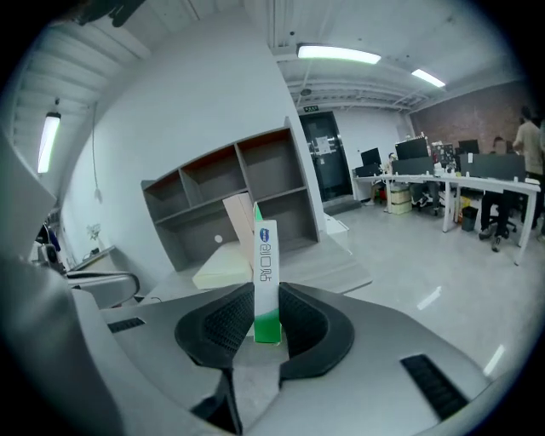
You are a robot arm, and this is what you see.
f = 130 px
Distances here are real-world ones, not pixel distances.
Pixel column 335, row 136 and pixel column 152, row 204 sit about 3.663 m from each other.
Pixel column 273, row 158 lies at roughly 0.632 m from the camera.
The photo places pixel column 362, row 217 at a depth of 2.244 m.
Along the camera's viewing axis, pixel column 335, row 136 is 2.704 m out.
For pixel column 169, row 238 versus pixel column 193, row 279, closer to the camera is pixel column 193, row 279.
